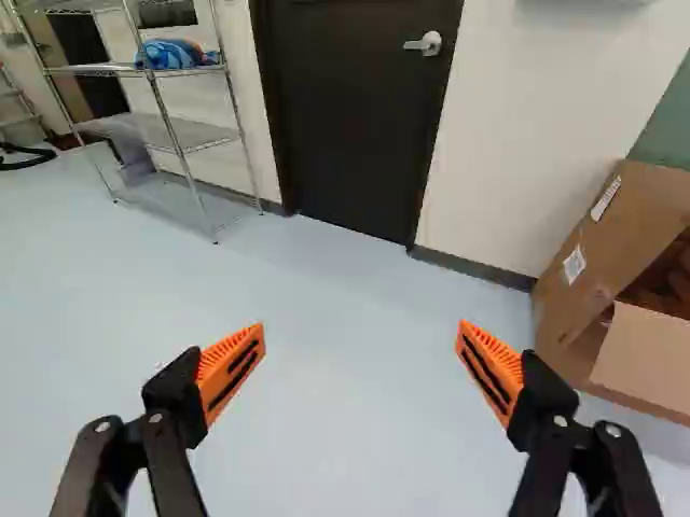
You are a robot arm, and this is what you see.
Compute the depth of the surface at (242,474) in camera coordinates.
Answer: 73.9 cm
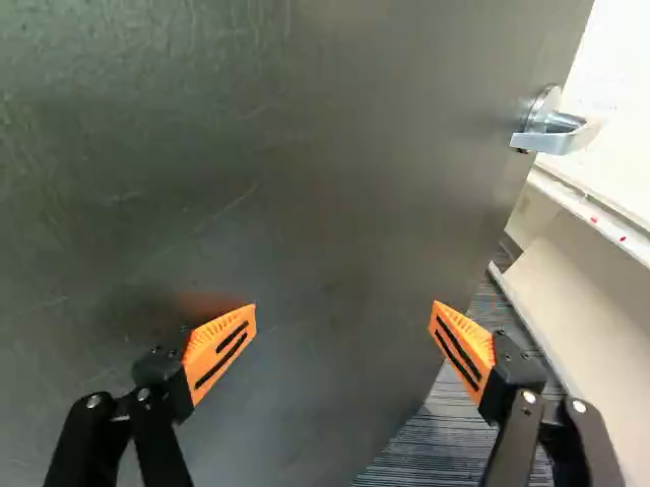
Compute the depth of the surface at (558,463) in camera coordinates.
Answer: 9.4 cm
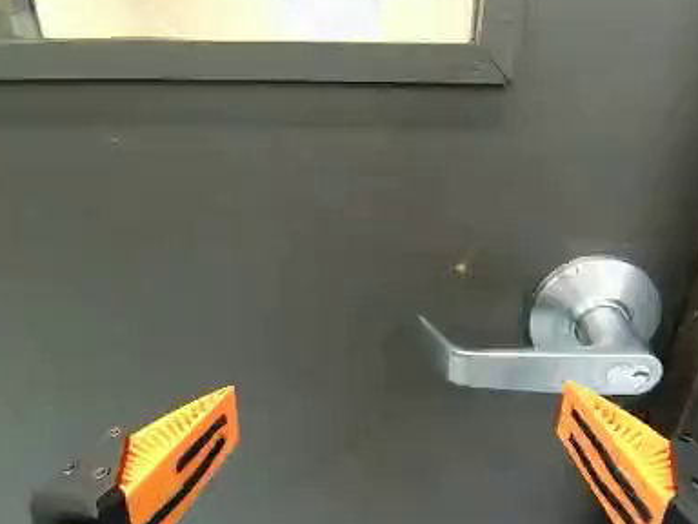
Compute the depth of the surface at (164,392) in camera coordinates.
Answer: 33.9 cm
